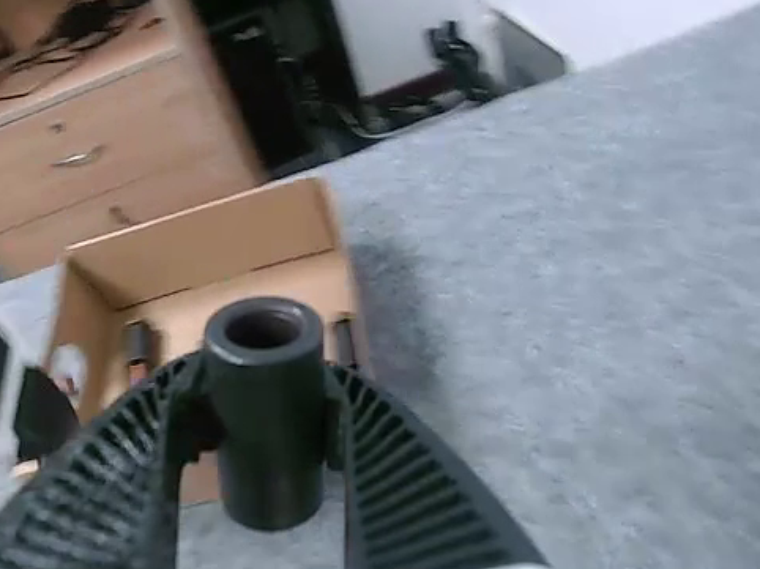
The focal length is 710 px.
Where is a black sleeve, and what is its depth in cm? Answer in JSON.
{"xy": [267, 407], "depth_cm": 11.4}
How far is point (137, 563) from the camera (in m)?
0.083
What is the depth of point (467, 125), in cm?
55.4
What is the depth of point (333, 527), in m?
0.360
